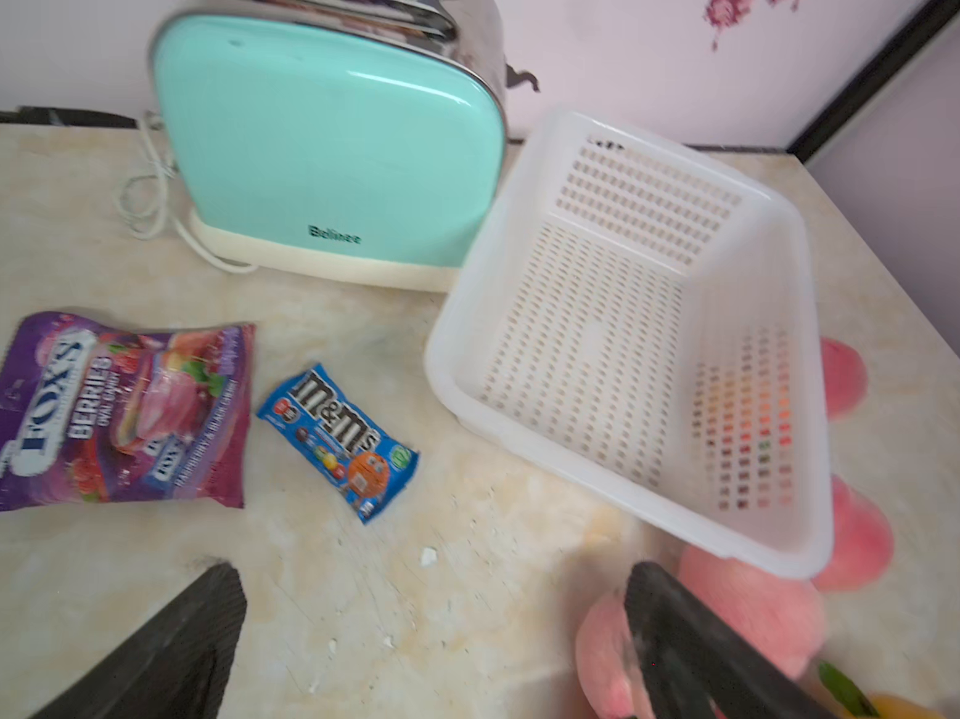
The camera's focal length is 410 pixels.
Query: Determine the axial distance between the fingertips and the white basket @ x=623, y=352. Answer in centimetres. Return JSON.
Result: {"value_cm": 29.8}
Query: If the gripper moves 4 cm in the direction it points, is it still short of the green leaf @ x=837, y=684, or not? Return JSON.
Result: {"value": true}
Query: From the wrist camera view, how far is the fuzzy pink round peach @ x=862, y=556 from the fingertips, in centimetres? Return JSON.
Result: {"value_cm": 35.8}
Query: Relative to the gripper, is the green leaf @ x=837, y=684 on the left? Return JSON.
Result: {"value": false}
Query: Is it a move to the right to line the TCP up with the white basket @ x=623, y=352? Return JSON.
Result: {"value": true}
